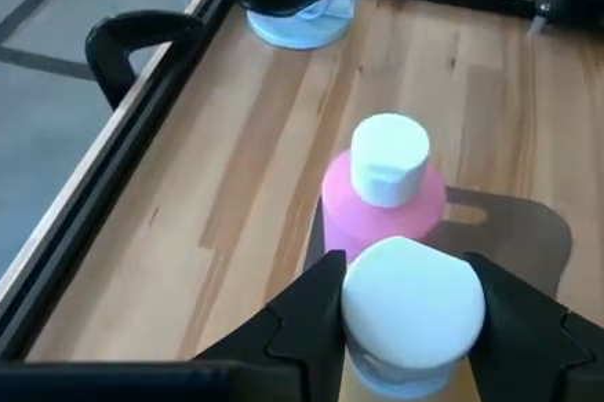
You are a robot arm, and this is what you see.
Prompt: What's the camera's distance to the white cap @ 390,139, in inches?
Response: 6 inches

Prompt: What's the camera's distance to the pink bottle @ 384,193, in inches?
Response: 6 inches

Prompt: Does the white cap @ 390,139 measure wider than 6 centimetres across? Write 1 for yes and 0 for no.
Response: 0

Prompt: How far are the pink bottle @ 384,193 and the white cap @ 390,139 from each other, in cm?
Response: 2 centimetres

